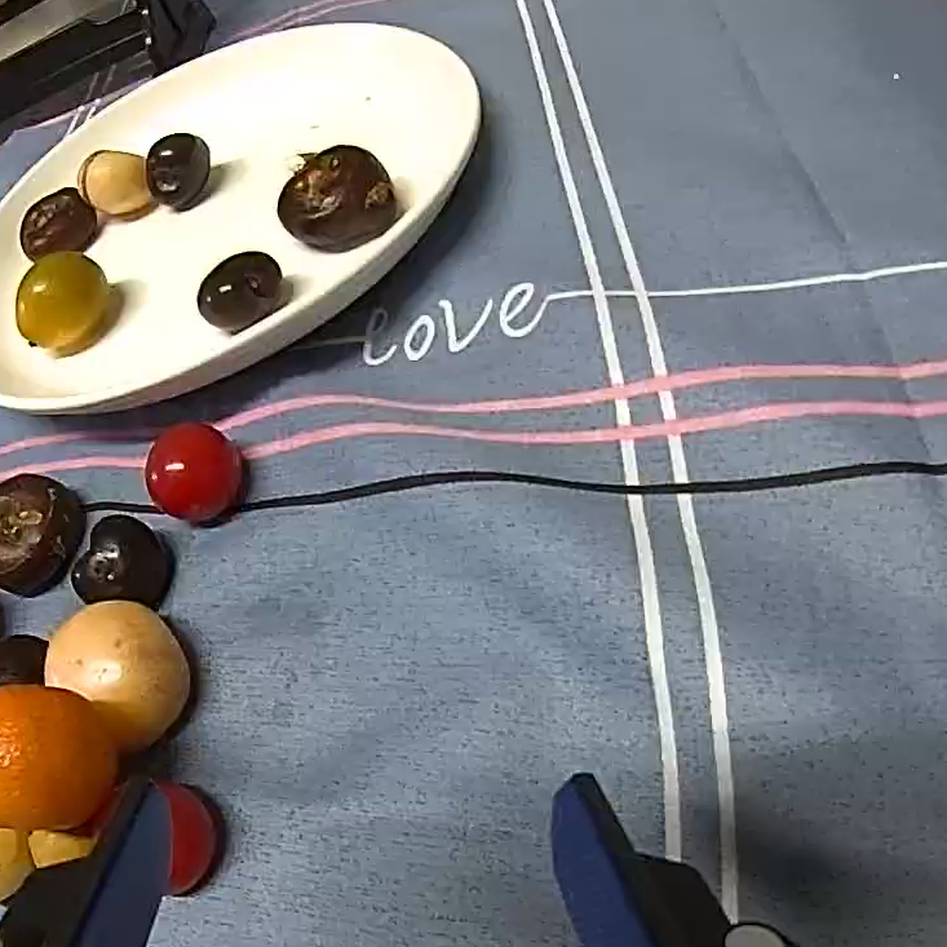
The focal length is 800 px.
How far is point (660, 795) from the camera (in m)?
0.169
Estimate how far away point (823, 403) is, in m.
0.189
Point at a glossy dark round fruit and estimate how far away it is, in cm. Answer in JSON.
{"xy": [27, 520], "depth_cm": 25.8}
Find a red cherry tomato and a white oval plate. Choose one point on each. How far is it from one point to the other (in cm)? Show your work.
Red cherry tomato: at (193, 467), depth: about 23.8 cm
White oval plate: at (271, 100), depth: about 35.0 cm
Offset across the image: about 21.4 cm
Depth offset = 35.0 - 23.8 = 11.2 cm
Distance = sqrt(offset across the image^2 + depth offset^2) = sqrt(21.4^2 + 11.2^2) = 24.2 cm
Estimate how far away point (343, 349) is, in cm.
27.0
